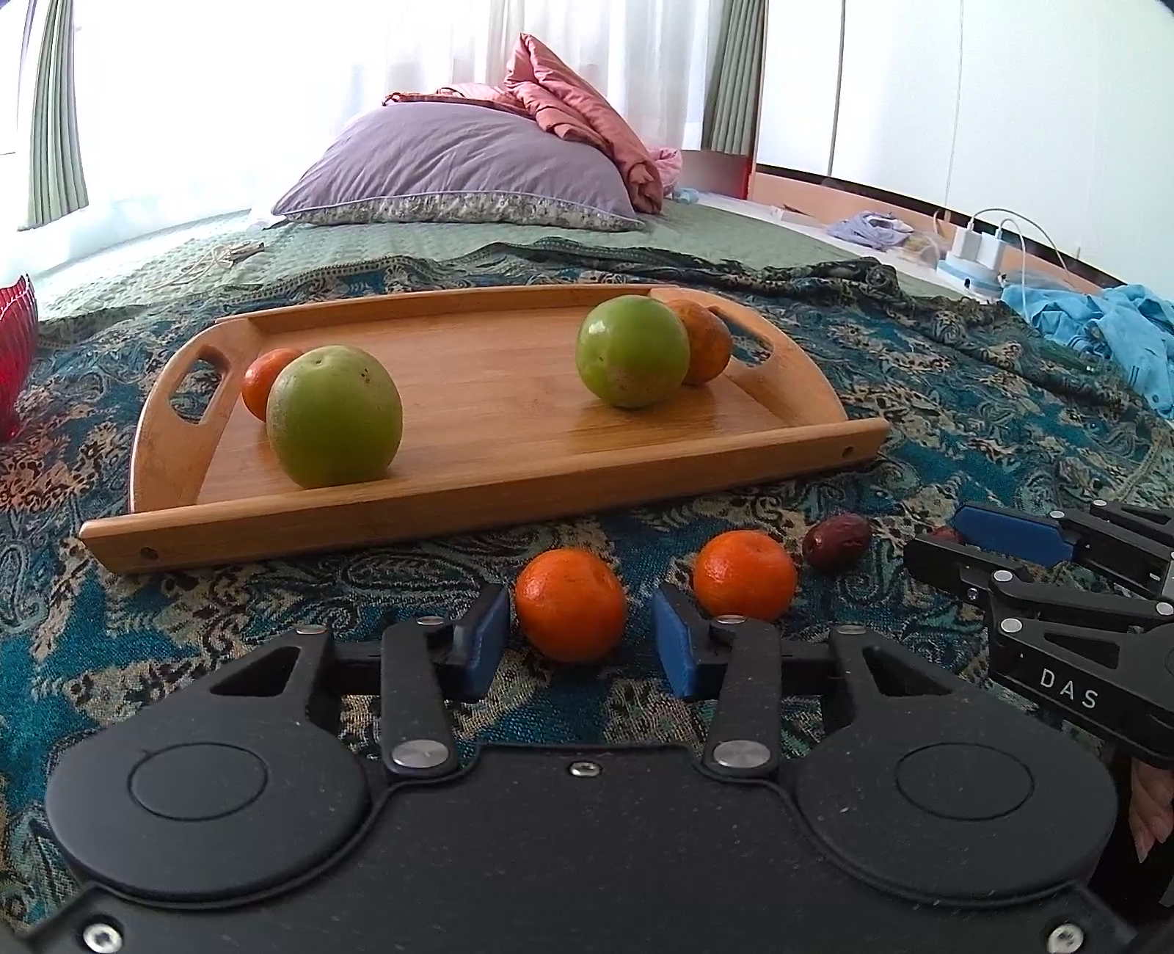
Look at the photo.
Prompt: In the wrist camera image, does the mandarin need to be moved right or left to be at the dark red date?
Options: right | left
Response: right

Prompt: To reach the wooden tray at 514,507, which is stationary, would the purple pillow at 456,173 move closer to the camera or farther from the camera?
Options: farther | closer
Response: closer

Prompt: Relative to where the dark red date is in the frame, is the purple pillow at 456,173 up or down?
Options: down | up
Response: up

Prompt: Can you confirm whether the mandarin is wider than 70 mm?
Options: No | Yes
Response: No

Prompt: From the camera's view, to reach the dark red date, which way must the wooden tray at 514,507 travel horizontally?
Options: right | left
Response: right

